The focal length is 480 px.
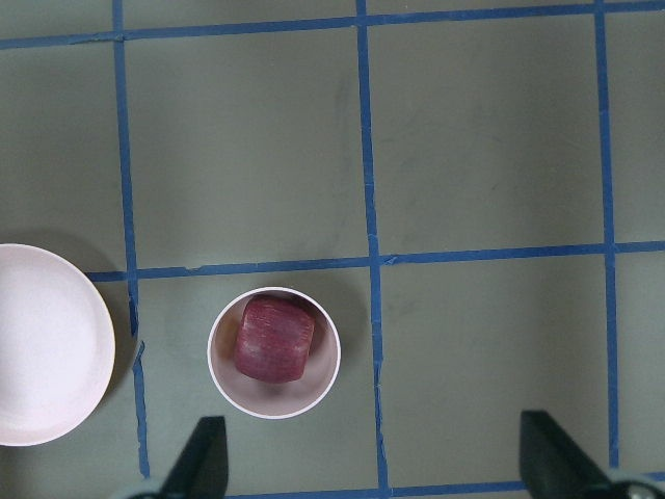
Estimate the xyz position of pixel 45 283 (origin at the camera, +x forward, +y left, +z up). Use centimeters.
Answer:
(48.2, 28.9, -3.2)

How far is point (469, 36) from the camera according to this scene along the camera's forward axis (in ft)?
1.558

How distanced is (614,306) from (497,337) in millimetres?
123

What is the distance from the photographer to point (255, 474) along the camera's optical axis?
1.638 feet

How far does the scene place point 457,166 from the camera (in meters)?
0.481

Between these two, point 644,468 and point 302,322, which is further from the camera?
point 644,468

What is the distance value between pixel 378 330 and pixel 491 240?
0.475ft

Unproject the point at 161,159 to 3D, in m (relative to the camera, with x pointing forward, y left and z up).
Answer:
(0.482, 0.172, 0.091)

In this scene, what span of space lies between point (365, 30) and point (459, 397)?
14.94 inches

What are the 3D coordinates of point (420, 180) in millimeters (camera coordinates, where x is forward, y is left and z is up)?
(482, -86, 71)

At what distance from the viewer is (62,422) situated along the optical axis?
475 mm

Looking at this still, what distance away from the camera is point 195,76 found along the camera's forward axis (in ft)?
1.569

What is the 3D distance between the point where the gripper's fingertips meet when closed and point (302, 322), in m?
0.286

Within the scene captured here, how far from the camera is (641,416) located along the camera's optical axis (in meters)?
0.491

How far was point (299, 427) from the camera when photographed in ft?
1.631

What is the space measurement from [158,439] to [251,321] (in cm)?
17.9

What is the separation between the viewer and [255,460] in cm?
49.9

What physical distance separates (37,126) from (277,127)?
241 millimetres

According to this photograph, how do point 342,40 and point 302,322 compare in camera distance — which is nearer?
point 302,322

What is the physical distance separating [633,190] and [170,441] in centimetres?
53.3

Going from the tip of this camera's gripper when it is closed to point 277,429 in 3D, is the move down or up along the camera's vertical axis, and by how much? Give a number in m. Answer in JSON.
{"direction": "down", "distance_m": 0.127}

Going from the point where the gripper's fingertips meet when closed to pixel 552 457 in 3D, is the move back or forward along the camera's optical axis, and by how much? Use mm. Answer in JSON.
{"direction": "back", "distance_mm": 36}

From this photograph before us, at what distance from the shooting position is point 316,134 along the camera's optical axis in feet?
1.576

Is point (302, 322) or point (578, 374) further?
point (578, 374)

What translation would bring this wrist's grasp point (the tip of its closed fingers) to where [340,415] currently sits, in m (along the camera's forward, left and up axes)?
(0.335, 0.006, -0.111)
